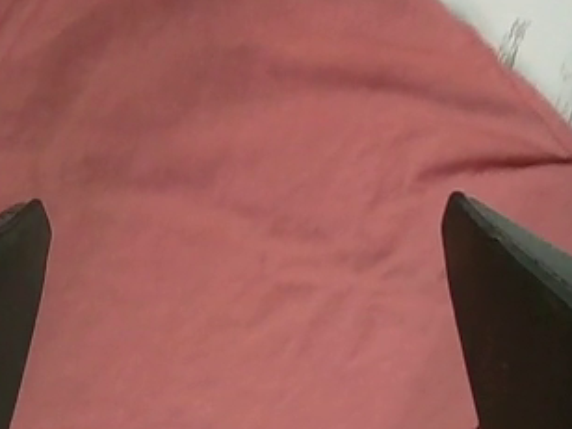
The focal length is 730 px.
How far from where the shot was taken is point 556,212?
42.5 cm

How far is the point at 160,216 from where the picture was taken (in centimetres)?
24.8

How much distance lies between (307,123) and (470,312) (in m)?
0.148

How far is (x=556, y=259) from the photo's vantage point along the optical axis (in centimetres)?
11.1

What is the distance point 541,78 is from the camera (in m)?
0.361

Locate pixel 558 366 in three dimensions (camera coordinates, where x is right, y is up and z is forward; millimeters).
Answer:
(35, -19, 98)

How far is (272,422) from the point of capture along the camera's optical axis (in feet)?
1.133

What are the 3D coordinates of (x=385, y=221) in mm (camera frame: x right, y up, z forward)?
(44, -3, 330)

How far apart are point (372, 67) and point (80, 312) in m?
0.140

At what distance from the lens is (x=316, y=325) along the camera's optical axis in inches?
13.11

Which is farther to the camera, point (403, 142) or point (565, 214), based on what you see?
point (565, 214)

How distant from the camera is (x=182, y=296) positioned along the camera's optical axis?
271 mm

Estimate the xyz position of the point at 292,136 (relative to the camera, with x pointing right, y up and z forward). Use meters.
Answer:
(0.002, 0.029, 0.270)

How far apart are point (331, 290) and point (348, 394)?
7.3 cm

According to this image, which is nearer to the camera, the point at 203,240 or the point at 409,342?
the point at 203,240

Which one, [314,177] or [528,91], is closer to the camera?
[314,177]

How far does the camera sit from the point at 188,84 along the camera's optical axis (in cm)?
23.0

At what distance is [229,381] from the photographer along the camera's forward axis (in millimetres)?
312

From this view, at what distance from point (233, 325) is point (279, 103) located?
0.094 metres

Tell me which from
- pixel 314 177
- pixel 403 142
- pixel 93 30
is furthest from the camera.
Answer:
pixel 403 142

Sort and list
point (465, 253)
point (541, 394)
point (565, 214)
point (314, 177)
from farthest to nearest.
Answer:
1. point (565, 214)
2. point (314, 177)
3. point (465, 253)
4. point (541, 394)

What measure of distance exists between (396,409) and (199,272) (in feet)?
0.601

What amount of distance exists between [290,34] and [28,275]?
142mm
